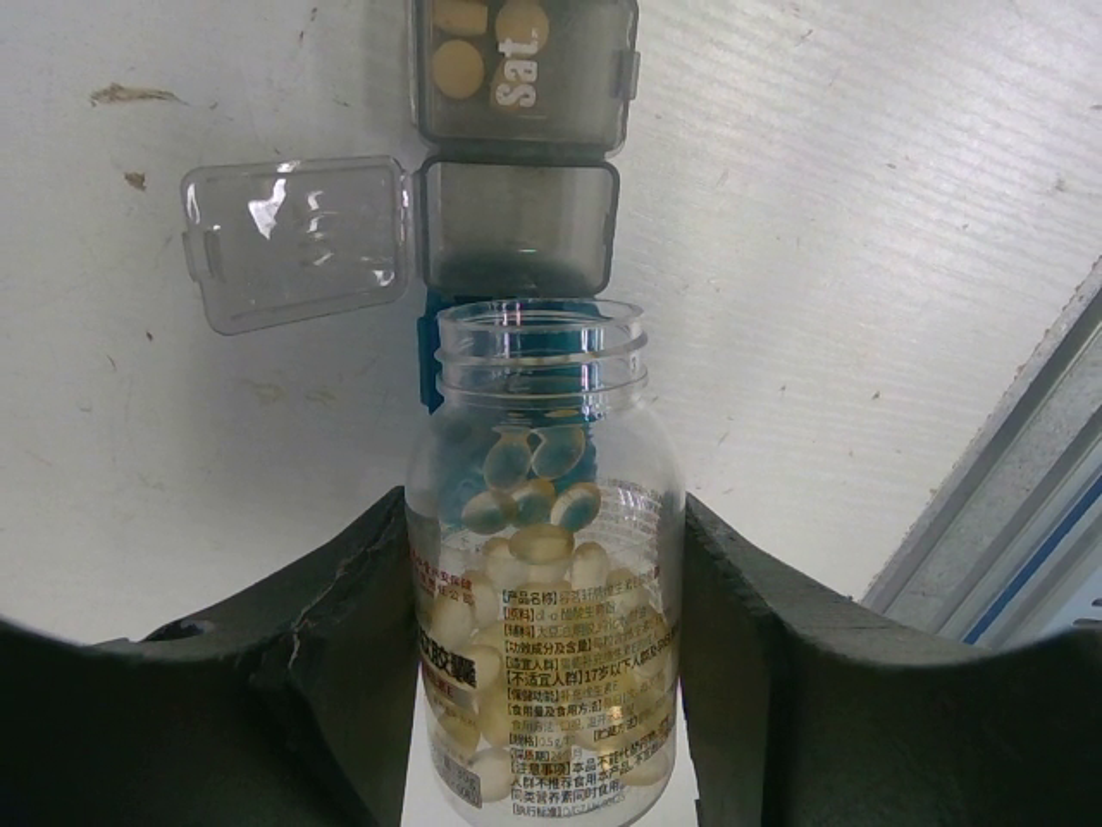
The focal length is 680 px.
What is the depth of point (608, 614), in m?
0.104
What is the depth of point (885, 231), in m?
0.166
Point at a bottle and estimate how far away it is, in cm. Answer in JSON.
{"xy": [544, 491], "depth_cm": 10.1}
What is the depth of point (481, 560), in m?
0.103
